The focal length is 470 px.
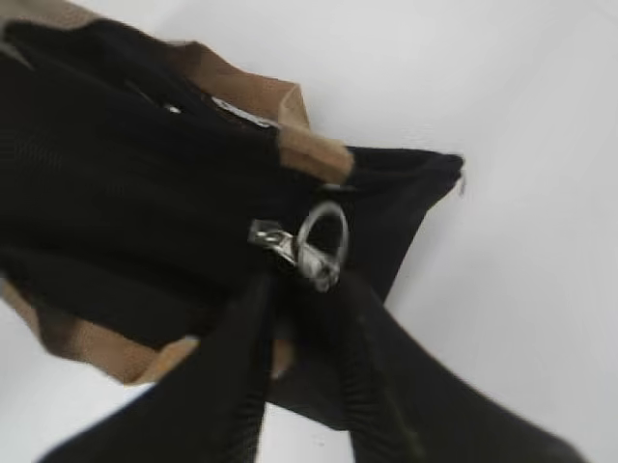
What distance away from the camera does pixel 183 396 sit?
0.070 m

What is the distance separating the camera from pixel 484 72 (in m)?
0.363

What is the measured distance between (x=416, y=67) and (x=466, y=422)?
337 millimetres

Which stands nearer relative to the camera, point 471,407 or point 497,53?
point 471,407

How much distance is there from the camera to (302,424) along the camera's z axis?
0.326 metres

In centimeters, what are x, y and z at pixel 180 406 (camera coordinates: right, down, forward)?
(-1.9, 2.7, 6.8)

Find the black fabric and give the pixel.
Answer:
(117, 174)

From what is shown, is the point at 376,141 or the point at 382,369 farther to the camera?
the point at 376,141

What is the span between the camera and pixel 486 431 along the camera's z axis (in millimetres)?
61

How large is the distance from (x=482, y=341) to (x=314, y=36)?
0.846ft

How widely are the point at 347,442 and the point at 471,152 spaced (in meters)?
0.223

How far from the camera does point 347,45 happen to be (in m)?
0.367

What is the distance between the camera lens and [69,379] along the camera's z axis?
0.333 m

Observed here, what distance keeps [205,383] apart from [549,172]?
1.114ft

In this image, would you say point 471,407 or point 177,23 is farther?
point 177,23

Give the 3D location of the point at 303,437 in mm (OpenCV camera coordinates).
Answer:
(-5, 152, 324)

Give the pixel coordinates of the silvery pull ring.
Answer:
(321, 246)

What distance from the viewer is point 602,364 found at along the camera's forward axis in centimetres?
32.8

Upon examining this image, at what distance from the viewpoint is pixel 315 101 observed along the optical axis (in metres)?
0.360
